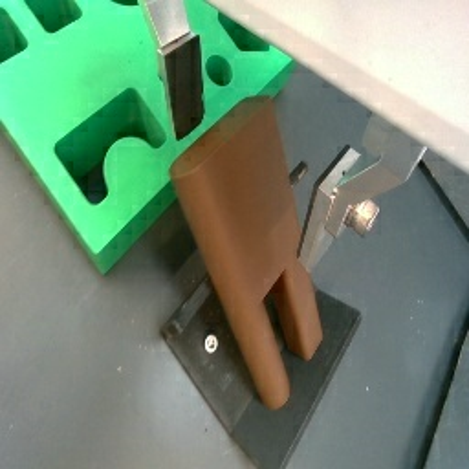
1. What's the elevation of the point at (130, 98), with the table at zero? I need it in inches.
Its height is 1.6 inches.
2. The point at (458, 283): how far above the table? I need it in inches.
It's 0.0 inches up.
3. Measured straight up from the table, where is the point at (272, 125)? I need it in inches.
Its height is 4.3 inches.
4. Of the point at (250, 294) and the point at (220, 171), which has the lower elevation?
The point at (250, 294) is lower.
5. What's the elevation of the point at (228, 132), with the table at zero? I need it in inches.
It's 4.4 inches up.
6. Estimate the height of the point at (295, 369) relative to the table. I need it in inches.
Its height is 0.8 inches.
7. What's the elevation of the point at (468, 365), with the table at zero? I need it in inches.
Its height is 0.6 inches.
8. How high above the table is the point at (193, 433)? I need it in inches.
Its height is 0.0 inches.
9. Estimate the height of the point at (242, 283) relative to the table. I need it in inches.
Its height is 3.2 inches.
